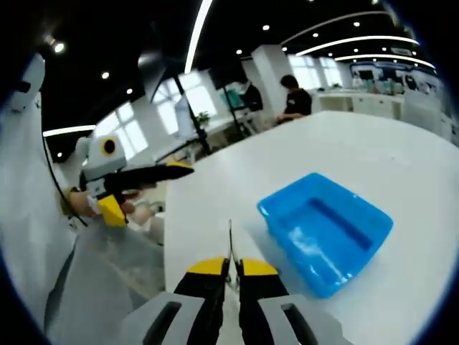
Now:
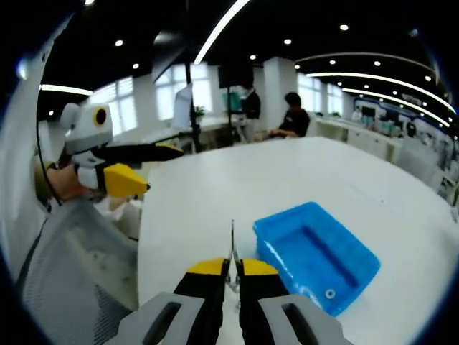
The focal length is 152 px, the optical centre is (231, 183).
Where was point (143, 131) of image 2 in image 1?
[154, 149]
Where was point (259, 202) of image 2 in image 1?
[268, 185]
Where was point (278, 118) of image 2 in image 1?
[281, 104]
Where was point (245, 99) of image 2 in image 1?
[244, 94]
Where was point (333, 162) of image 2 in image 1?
[338, 132]
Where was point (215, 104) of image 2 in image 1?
[217, 106]
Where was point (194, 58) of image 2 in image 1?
[184, 68]
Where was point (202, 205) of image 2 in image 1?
[217, 200]
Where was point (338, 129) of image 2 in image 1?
[341, 100]
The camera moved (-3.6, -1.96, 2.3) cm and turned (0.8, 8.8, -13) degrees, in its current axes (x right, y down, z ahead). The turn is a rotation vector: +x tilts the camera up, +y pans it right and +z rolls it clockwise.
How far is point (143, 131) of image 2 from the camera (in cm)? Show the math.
Match in image 1: (154, 149)
Lens distortion: too large to triangulate
Depth: about 330.7 cm
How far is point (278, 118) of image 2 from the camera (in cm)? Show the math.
Match in image 1: (281, 104)
Lens distortion: too large to triangulate
Depth: about 344.6 cm
